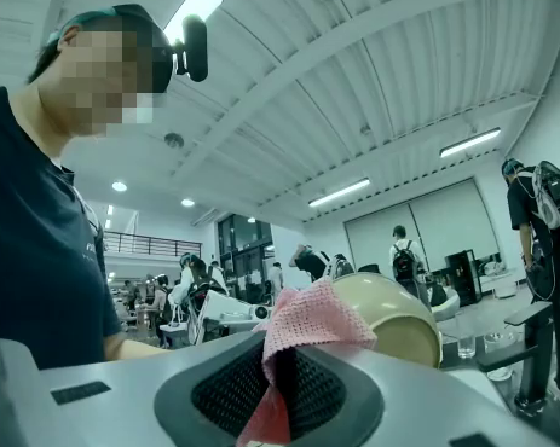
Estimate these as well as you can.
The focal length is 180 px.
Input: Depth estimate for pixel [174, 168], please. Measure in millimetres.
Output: 2485 mm.
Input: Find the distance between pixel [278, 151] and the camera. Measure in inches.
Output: 102.8 in.
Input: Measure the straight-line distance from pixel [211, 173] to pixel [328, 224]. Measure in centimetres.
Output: 333.5 cm.
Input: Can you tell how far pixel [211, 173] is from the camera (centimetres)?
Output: 279.2 cm.
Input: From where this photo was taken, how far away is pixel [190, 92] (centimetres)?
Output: 151.9 cm.
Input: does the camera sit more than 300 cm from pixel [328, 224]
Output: Yep.
